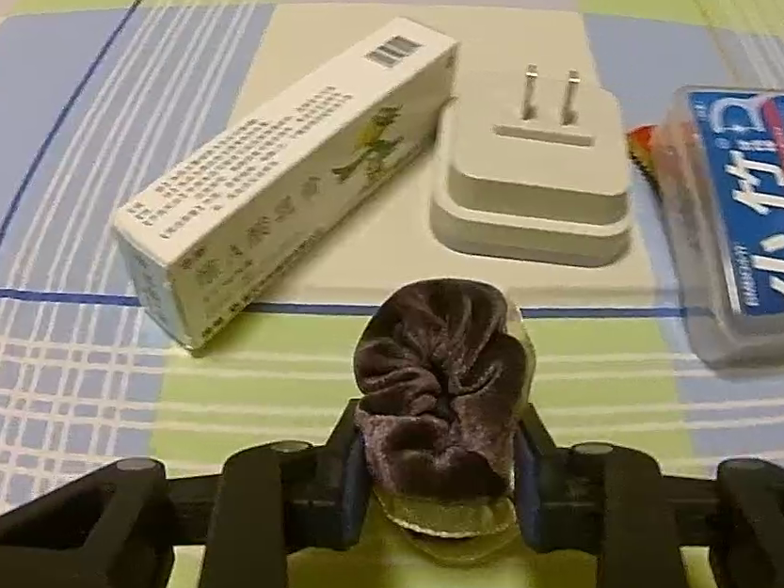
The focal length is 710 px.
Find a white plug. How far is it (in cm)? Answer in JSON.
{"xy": [534, 166], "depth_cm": 20.3}
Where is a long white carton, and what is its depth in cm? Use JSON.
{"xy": [235, 213], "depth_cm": 16.9}
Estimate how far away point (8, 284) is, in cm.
19.2
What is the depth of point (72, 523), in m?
0.08
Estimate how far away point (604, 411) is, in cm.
18.3
